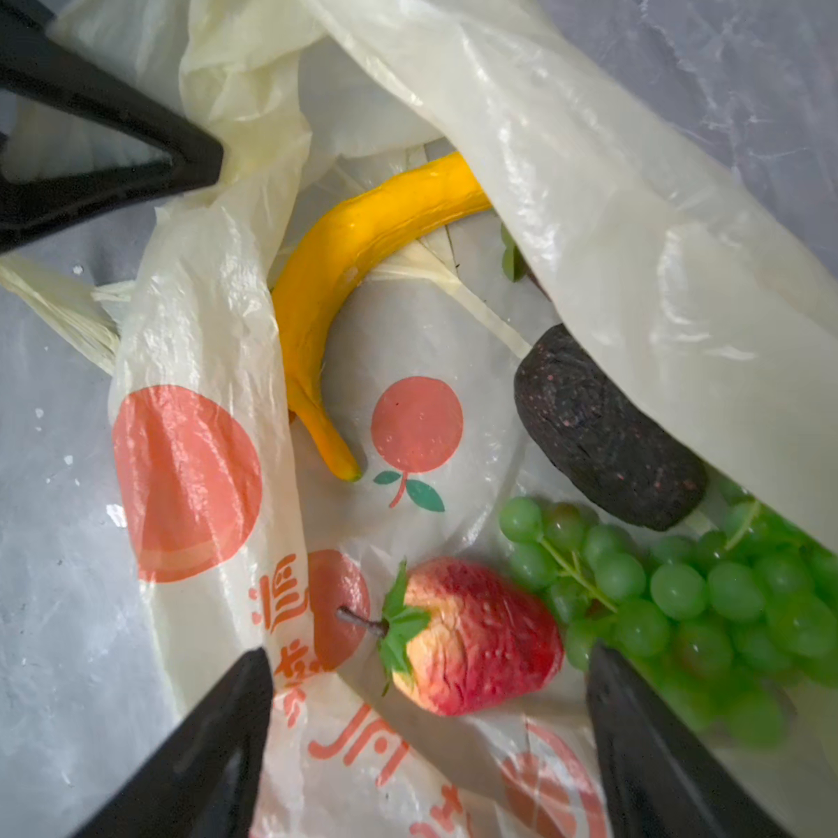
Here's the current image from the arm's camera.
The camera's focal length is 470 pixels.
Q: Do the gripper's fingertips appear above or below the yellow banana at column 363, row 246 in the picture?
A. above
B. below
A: B
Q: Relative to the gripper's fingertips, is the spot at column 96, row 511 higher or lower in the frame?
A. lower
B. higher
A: B
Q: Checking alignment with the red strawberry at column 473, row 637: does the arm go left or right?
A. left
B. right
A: B
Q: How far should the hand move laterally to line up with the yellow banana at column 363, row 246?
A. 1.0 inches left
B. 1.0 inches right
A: A
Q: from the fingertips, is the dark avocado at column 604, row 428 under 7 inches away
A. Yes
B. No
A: A
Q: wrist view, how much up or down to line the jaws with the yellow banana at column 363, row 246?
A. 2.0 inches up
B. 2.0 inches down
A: A
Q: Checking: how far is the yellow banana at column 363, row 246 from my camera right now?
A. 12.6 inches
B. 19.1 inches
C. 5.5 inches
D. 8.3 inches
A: D
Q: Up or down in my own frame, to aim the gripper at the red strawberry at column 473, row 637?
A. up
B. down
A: B
